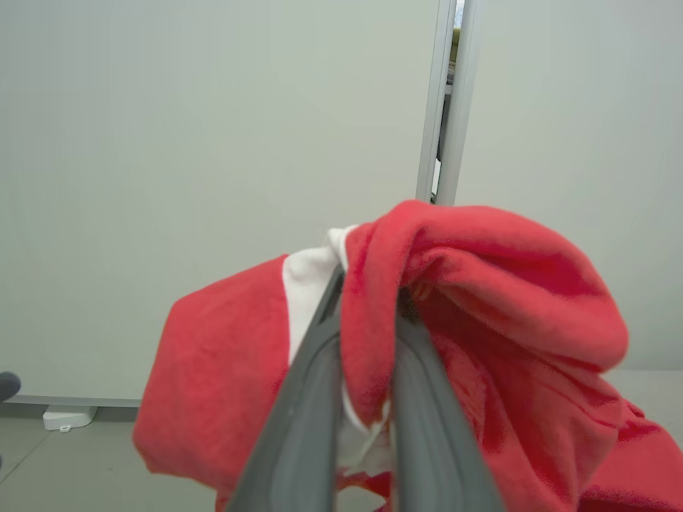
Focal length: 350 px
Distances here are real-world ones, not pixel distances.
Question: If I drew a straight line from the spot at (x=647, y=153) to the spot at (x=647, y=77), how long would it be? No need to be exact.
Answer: Looks like 142 millimetres.

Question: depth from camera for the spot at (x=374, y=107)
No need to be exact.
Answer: That's 603 millimetres.

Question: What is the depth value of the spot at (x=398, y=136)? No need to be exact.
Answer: The camera is 620 millimetres from the spot at (x=398, y=136).

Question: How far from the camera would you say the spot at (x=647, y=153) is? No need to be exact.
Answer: Roughly 625 millimetres from the viewpoint.

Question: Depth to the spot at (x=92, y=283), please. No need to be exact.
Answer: Approximately 688 millimetres.

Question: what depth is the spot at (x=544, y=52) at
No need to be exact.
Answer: It's 572 millimetres away.

